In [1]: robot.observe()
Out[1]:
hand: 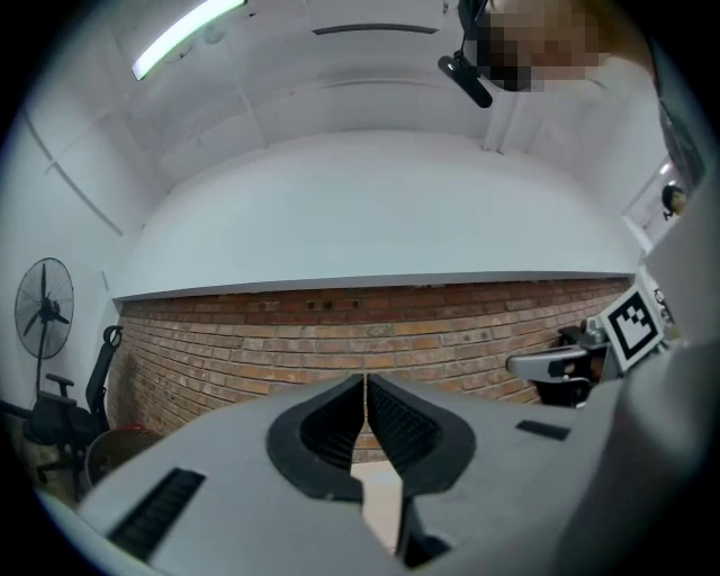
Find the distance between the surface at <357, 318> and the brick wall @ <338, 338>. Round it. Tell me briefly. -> roughly 11 cm
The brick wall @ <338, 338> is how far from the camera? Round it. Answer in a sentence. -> The brick wall @ <338, 338> sits about 64 cm away.
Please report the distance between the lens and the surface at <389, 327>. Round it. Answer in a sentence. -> Its depth is about 65 cm.
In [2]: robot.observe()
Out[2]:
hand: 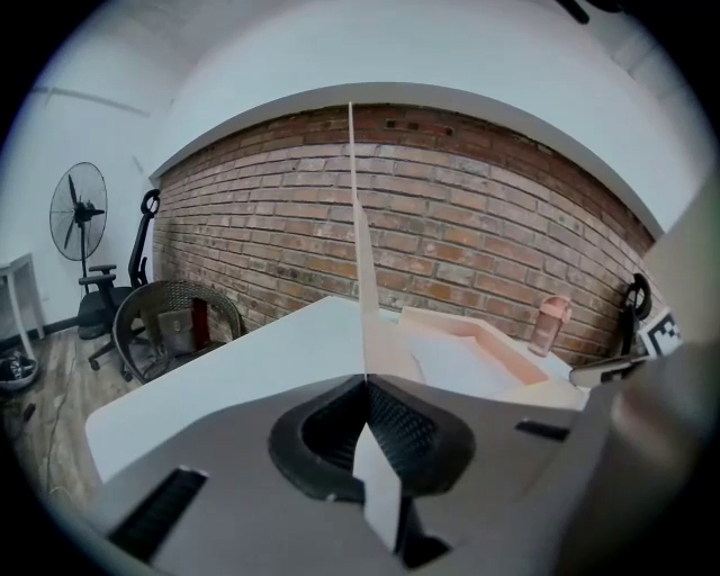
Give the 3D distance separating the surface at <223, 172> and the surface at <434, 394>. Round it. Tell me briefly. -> Straight line: 116 cm.
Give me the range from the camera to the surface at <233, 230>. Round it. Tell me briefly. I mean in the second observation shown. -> Roughly 66 cm from the viewpoint.
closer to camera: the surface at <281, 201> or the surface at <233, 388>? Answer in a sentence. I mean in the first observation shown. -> Pretty sure it's the surface at <233, 388>.
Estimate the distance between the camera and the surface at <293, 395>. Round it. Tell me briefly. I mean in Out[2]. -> Maybe 7 cm.
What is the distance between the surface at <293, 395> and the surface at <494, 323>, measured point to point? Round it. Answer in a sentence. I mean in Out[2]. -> My estimate is 61 cm.
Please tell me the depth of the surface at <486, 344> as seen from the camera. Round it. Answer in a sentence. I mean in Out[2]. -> That's 33 cm.
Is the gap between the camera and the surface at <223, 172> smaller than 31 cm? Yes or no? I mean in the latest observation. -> no
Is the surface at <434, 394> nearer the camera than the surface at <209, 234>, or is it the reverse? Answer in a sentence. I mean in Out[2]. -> I'd say the surface at <434, 394>.
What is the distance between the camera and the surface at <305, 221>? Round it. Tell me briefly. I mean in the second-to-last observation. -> Roughly 74 cm.
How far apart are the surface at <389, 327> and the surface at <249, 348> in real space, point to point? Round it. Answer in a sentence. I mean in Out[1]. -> They're about 62 cm apart.
